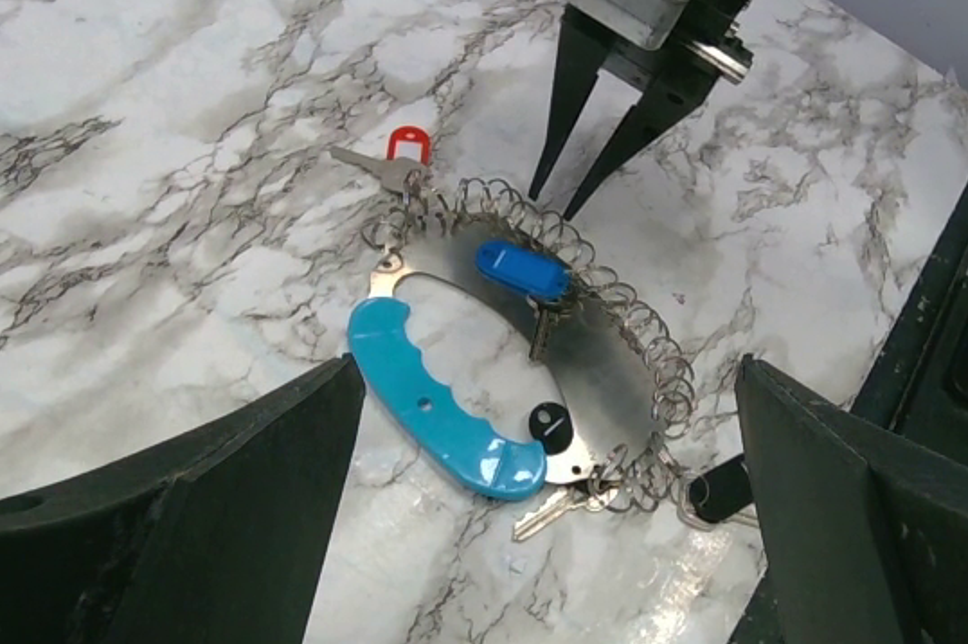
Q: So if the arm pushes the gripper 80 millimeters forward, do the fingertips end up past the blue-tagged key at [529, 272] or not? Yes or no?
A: No
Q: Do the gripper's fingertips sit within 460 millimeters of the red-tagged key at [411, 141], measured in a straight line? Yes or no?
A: Yes
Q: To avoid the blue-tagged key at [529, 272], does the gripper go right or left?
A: right
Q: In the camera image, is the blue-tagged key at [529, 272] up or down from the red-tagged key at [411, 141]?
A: down
